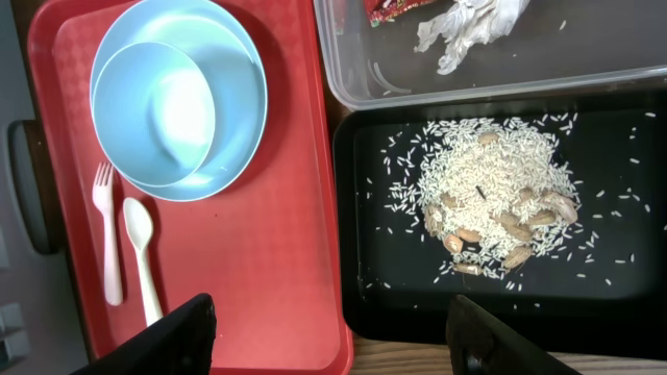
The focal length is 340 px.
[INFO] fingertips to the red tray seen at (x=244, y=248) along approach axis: 20 centimetres.
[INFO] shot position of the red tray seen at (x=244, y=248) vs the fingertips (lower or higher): Higher.
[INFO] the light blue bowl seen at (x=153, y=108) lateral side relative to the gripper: Left.
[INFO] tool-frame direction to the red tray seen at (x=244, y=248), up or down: Down.
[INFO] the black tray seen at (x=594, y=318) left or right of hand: Right.
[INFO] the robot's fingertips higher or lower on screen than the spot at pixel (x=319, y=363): Higher.
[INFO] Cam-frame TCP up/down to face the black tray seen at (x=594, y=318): Down.
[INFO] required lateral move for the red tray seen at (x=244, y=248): Left.
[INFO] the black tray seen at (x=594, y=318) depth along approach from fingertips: 13 centimetres.
